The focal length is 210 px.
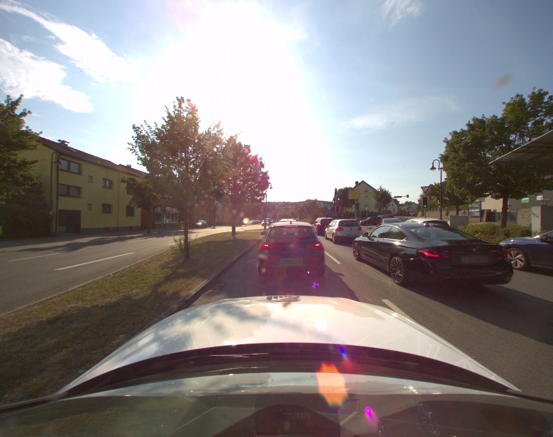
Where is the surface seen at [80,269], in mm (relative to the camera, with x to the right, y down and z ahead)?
(-6246, 1625, 6475)

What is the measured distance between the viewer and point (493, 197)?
13.5 m

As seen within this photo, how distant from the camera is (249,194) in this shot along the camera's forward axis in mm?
16033

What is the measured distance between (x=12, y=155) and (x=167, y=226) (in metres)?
23.9

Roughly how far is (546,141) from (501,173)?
16.0 feet

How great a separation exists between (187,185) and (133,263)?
334 centimetres

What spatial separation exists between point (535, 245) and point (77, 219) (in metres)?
29.6

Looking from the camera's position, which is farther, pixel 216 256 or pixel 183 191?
pixel 216 256

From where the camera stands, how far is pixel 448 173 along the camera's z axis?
552 inches

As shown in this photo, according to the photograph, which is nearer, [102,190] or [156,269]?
[156,269]

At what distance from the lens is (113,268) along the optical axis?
648 centimetres

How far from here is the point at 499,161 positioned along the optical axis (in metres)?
10.1

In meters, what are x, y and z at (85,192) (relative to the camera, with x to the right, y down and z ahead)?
(-18.98, -2.39, 20.10)

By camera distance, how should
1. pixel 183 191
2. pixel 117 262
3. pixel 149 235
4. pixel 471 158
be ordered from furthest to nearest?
1. pixel 149 235
2. pixel 471 158
3. pixel 117 262
4. pixel 183 191

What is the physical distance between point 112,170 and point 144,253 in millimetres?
19992

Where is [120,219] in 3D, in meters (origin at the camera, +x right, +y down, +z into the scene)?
(-18.98, 0.23, 24.48)

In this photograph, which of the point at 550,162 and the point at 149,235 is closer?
the point at 550,162

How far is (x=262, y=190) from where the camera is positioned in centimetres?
1785

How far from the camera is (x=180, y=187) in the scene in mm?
6351

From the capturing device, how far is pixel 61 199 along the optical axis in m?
17.9

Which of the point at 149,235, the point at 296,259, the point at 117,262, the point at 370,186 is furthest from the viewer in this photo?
the point at 370,186

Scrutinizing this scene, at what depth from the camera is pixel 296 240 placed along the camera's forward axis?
16.4ft

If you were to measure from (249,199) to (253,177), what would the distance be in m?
1.82
